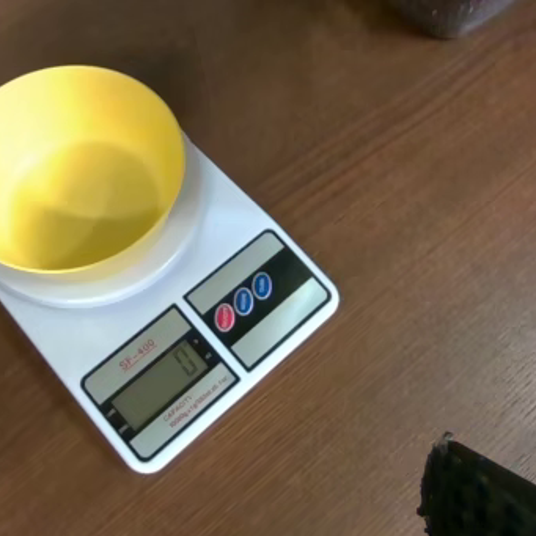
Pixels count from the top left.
What lateral offset separates the pale yellow bowl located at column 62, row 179 from the gripper's fingertips?
[A] right by 3 in [B] left by 3 in
Answer:
[B] left by 3 in
Does the direction the gripper faces take it within 1 in of the white scale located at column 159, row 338?
[A] No [B] Yes
Answer:
[A] No
Along the approach direction, how far is the pale yellow bowl past the fingertips?
[A] 9 in [B] 16 in
Answer:
[A] 9 in
Still short of the white scale after the jaws advance 5 in straight ahead?
[A] No [B] Yes
Answer:
[B] Yes
